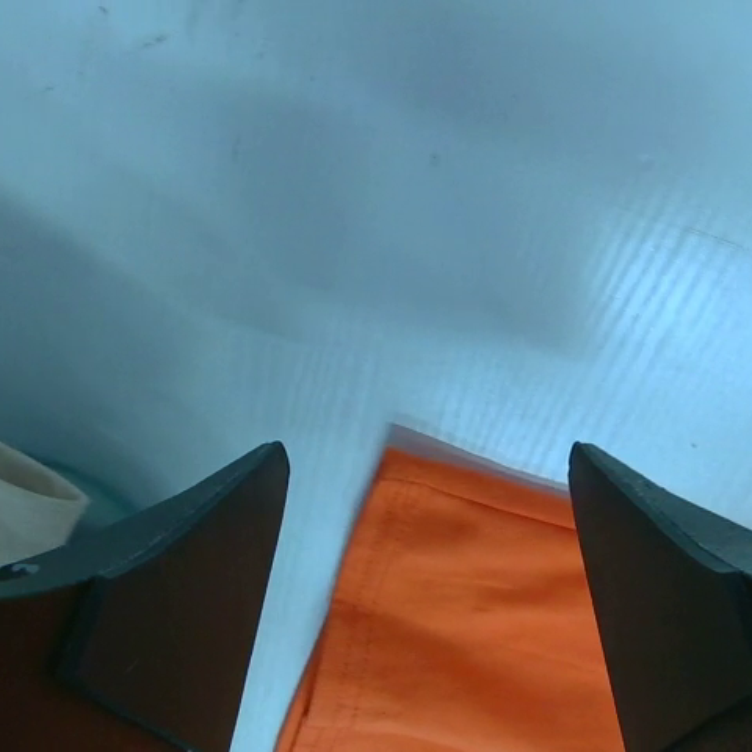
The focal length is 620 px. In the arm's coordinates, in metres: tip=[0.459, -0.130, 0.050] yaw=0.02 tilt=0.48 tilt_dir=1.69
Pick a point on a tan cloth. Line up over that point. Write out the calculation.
Tan cloth: pixel (30, 508)
Spot straight below the gripper: (423, 401)
Error right in the image ≈ -0.112 m
Error up in the image ≈ -0.025 m
Image right, in the arm's axes = (cos(yaw), sin(yaw)) = (cos(0.02), sin(0.02)) = (1.000, 0.020)
Image up, in the arm's axes = (-sin(yaw), cos(yaw)) = (-0.020, 1.000)
Move = error right · image right + error up · image up = -0.112 · (1.000, 0.020) + (-0.025) · (-0.020, 1.000) = (-0.112, -0.027) m
Goal = tip + move = (0.459, -0.130) + (-0.112, -0.027) = (0.347, -0.157) m
Distance to move = √((-0.112)² + (-0.027)²) = 0.115 m
Lined up before the move (within 0.02 m)? 0.115 ≥ 0.02, so no
